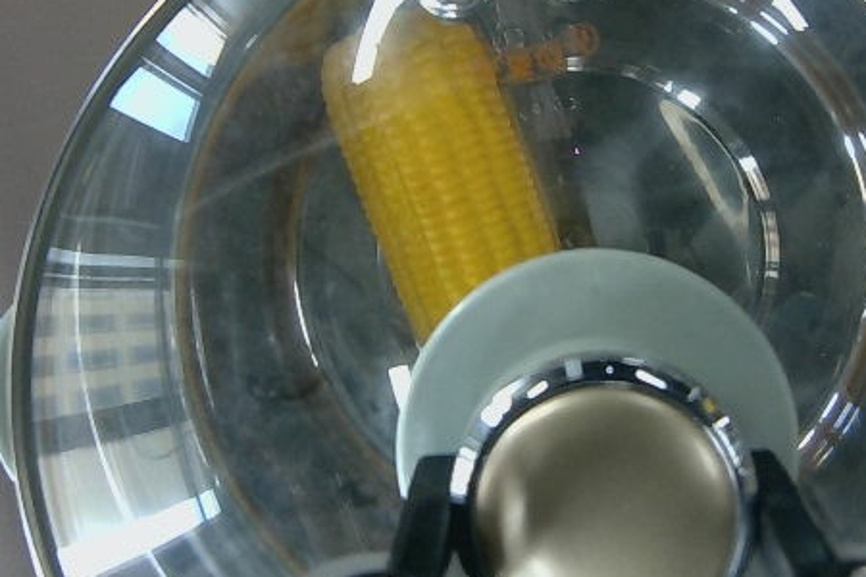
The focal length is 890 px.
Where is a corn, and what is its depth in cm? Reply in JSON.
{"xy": [428, 135], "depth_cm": 22.9}
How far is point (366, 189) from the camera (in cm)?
23.9
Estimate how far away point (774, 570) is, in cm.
12.9
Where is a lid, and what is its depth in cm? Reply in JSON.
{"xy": [543, 27], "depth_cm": 23.4}
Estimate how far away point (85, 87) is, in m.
0.345
